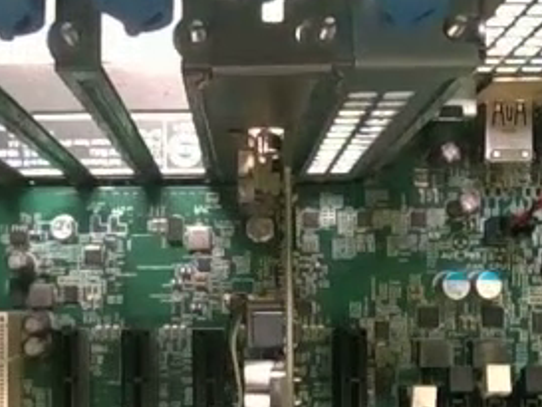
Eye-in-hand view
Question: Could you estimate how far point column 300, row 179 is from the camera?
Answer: 0.233 metres

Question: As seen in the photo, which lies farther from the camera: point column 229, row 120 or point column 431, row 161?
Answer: point column 431, row 161

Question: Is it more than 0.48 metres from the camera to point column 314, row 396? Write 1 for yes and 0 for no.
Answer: 0

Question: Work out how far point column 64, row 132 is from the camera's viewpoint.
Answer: 0.177 metres

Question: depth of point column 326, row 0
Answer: 0.127 metres

